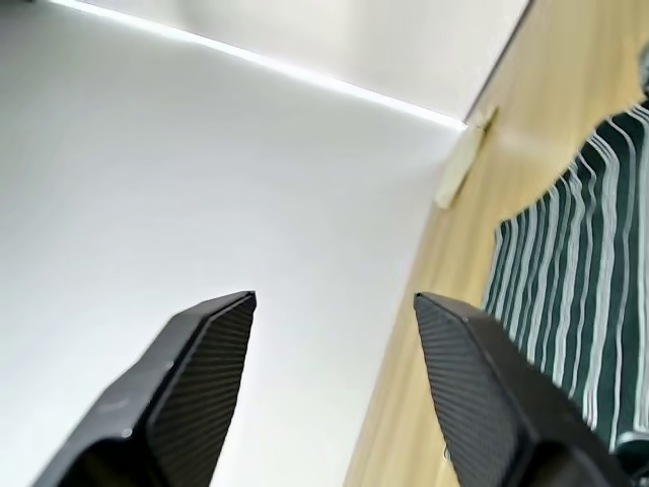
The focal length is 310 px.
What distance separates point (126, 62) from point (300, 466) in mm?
1120

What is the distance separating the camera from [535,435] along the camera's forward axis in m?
0.05

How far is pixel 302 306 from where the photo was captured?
2.236 feet

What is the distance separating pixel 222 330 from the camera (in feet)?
0.25

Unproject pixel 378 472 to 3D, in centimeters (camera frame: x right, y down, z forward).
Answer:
(8.1, 34.5, 50.9)

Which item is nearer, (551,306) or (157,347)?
(157,347)

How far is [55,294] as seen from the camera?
65.7 cm

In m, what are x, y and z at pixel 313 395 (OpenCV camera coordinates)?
(-0.033, 0.269, 0.628)

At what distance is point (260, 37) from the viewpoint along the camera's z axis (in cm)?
90.9

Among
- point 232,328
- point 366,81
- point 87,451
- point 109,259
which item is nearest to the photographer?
point 87,451

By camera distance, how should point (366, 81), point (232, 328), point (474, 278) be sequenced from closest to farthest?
point (232, 328) < point (474, 278) < point (366, 81)

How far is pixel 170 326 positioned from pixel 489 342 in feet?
0.23

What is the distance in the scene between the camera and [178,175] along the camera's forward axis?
0.76 metres

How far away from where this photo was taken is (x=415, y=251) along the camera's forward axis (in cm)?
75.8

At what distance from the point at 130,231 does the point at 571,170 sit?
31.49 inches

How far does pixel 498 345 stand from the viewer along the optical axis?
6.4 centimetres

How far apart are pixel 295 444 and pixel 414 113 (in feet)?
3.00

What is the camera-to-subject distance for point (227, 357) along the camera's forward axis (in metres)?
0.08

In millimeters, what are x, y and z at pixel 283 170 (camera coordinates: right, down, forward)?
(-121, -241, 795)

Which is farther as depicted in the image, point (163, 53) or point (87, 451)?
point (163, 53)

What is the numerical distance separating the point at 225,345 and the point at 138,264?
2.386 ft

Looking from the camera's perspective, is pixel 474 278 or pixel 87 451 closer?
pixel 87 451

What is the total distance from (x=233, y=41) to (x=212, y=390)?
1.15 metres
